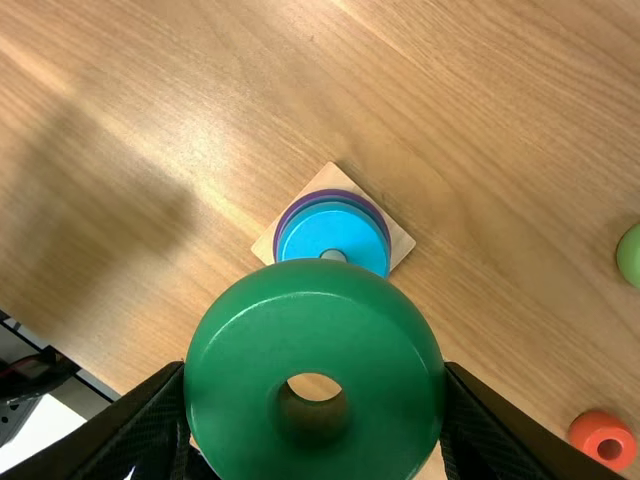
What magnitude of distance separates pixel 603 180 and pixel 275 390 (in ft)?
0.97

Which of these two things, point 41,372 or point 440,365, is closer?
point 440,365

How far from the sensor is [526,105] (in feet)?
0.88

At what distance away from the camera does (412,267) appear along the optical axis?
0.952ft

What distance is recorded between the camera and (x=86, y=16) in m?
0.27

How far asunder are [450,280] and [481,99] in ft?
0.43

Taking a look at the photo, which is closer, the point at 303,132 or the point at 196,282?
the point at 303,132

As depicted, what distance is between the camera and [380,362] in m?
0.08

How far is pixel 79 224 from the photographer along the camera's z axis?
298 mm

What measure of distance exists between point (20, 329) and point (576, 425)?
18.39 inches

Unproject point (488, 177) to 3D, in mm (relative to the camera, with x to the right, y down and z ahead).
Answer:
(125, -46, 277)

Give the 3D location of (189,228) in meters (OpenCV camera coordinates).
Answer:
(-0.094, -0.010, 0.294)

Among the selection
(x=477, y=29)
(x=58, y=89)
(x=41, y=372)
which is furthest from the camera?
(x=41, y=372)

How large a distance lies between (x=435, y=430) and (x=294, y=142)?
0.23 m

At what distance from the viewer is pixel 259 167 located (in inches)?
11.21

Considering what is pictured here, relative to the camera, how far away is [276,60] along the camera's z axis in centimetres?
27.2

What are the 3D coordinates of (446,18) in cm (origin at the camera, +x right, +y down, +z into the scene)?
(9.1, -15.3, 26.2)

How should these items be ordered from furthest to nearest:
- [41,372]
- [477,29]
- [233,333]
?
[41,372] > [477,29] > [233,333]

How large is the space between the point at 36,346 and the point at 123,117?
0.22 metres

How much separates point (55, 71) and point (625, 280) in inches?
17.59

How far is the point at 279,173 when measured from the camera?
0.934 feet

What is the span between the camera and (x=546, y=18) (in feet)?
0.85

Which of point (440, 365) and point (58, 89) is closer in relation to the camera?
point (440, 365)
